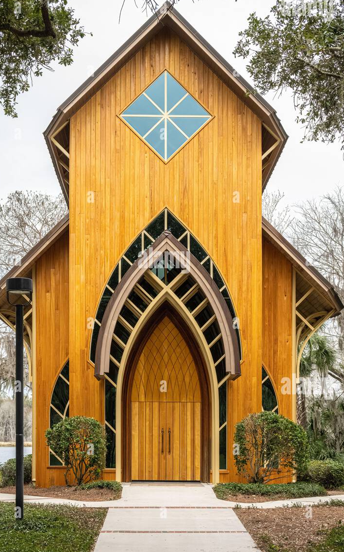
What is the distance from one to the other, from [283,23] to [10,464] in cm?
1209

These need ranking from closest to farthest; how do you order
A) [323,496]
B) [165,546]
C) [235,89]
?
1. [165,546]
2. [323,496]
3. [235,89]

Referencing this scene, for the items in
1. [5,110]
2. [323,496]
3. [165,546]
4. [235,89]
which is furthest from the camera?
[235,89]

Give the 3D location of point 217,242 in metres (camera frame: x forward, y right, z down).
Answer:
(15.81, 1.12, -0.81)

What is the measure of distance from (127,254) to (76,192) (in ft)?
6.62

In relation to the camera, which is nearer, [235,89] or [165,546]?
[165,546]

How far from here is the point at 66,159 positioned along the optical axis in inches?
682

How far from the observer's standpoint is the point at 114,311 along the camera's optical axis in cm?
1470

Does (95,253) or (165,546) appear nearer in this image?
(165,546)

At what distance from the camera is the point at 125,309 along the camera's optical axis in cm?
1553

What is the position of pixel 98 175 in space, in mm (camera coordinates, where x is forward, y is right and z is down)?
(15992, -1818, -2497)

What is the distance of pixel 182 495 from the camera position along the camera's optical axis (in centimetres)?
1359

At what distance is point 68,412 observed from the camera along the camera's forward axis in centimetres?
1623

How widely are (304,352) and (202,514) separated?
14858 millimetres

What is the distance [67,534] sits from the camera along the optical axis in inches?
348

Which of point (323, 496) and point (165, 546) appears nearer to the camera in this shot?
point (165, 546)

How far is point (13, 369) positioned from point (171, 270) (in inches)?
627

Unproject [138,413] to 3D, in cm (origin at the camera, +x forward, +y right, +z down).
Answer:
(1634, -85, 350)

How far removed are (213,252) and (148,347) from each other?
3050mm

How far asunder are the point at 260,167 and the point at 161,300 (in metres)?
4.21

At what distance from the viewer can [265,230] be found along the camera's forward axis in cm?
1628

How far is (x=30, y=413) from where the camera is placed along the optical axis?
42163mm

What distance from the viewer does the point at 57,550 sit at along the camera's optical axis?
7829mm
